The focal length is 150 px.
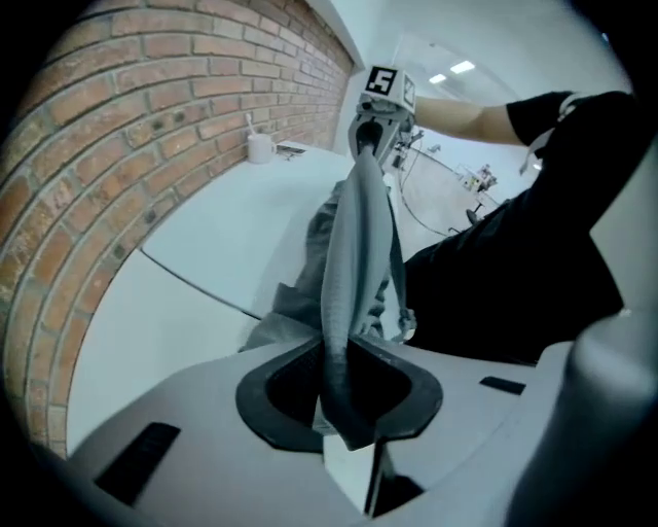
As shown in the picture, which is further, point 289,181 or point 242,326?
point 289,181

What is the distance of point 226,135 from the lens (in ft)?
1.144

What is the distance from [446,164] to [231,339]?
6.563m

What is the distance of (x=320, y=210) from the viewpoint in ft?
1.255

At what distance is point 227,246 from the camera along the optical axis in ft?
0.918

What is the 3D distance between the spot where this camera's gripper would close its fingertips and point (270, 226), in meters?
0.300

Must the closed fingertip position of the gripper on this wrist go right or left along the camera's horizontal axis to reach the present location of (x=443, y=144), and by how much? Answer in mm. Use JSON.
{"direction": "right", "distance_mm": 3560}

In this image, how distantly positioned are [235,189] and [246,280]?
0.301m

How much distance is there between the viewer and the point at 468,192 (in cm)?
397.7

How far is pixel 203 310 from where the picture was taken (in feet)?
0.656

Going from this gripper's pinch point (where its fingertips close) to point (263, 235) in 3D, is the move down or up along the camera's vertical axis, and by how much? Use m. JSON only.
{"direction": "up", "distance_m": 0.110}

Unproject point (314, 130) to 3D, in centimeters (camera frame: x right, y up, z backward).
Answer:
(-15.0, 99.6, -96.4)

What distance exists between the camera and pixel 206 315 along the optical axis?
19.7 centimetres

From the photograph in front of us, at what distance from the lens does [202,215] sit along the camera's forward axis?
305 millimetres

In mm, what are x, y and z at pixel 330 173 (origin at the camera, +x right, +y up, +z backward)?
(-12, 336, -545)

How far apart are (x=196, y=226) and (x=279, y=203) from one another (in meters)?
0.212

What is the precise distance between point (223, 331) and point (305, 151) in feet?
2.479

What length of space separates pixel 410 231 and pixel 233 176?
2235 millimetres

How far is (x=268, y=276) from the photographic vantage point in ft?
0.881

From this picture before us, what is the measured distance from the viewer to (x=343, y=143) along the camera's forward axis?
1.670m

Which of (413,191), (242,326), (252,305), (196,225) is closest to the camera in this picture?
(242,326)

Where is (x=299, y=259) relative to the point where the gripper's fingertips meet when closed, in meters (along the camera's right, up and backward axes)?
(-0.075, 0.056, -0.191)

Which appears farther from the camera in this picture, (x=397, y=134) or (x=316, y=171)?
(x=316, y=171)

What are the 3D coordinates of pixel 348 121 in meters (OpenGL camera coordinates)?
(0.167, 1.635, -1.450)

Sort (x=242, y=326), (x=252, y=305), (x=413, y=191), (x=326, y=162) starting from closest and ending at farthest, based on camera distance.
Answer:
(x=242, y=326), (x=252, y=305), (x=326, y=162), (x=413, y=191)

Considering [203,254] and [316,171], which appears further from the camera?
[316,171]

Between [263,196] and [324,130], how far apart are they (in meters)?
1.282
